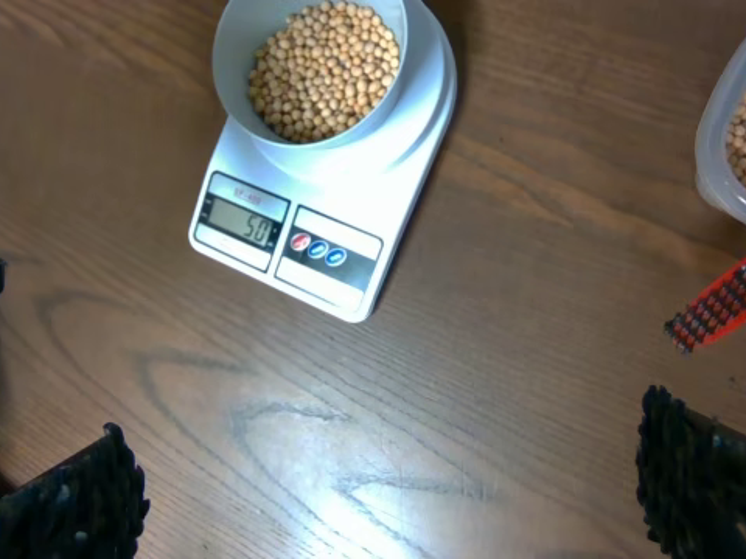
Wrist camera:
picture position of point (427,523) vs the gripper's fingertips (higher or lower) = lower
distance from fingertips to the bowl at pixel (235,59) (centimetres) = 29
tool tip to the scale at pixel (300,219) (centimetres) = 27
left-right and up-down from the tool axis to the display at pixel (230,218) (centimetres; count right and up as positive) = [-10, -4]
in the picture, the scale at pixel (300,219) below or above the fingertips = above
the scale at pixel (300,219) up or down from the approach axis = down
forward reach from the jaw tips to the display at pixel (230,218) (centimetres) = 28
